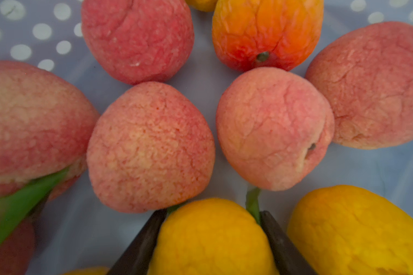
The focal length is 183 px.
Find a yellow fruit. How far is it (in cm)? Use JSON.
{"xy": [207, 245], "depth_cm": 6.5}
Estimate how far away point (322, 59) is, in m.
0.097
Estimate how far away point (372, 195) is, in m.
0.090
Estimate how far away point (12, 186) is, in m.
0.072
